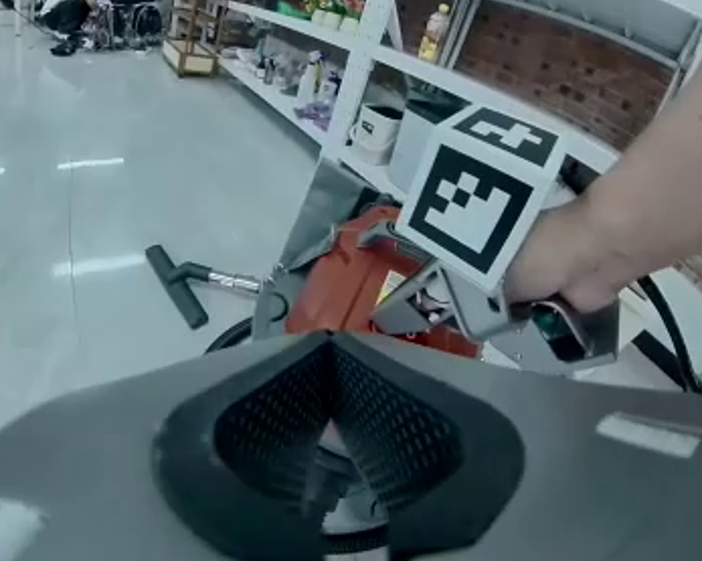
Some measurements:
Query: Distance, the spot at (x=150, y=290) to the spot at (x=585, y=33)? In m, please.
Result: The real-world distance between the spot at (x=150, y=290) and the spot at (x=585, y=33) is approximately 1.771 metres.
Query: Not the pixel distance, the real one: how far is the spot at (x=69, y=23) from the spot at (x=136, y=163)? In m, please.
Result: The segment joining the spot at (x=69, y=23) and the spot at (x=136, y=163) has a length of 2.562 metres.
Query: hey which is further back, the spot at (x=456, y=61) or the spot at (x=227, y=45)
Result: Ranking the spot at (x=456, y=61) and the spot at (x=227, y=45) by depth, the farther comes out as the spot at (x=227, y=45).
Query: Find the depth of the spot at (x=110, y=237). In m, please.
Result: The estimated depth of the spot at (x=110, y=237) from the camera is 0.707 metres.
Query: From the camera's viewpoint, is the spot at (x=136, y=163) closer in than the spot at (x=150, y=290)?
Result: no
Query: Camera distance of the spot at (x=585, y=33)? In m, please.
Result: The distance from the camera to the spot at (x=585, y=33) is 0.807 metres.
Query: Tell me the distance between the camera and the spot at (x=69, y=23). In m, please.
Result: From the viewpoint of this photo, the spot at (x=69, y=23) is 1.450 metres away.
